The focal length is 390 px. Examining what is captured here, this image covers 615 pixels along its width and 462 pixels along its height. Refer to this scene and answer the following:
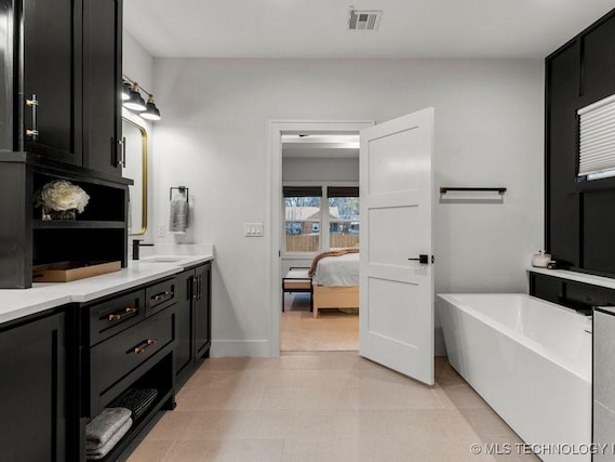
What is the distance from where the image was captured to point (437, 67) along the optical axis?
3.54m

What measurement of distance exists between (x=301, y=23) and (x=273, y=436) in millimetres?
2839

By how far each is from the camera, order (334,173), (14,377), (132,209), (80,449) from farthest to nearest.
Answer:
(334,173)
(132,209)
(80,449)
(14,377)

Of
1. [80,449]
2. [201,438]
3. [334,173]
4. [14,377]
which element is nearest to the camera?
[14,377]

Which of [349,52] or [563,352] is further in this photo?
[349,52]

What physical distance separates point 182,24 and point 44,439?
2.82m

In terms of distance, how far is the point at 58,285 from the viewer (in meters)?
1.76

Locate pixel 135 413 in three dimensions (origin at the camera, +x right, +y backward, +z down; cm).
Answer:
(-92, -215, 99)

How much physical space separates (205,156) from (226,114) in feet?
1.41

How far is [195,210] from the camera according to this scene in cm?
364

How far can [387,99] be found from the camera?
3.56m

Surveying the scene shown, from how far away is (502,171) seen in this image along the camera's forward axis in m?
3.52

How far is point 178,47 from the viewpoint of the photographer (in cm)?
341

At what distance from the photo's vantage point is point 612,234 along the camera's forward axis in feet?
9.01

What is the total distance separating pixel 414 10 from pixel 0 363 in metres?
3.01

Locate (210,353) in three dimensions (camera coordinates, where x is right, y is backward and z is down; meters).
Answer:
(-0.89, -3.63, 1.12)

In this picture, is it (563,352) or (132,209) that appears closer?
(563,352)

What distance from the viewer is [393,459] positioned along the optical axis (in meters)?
1.98

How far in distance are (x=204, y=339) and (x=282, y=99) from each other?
2.24 metres

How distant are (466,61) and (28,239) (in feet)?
11.7

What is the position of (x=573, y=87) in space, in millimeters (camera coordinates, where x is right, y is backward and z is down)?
(2198, -3141, -1187)

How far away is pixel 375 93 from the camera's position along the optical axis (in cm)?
357

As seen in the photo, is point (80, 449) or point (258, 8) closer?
point (80, 449)
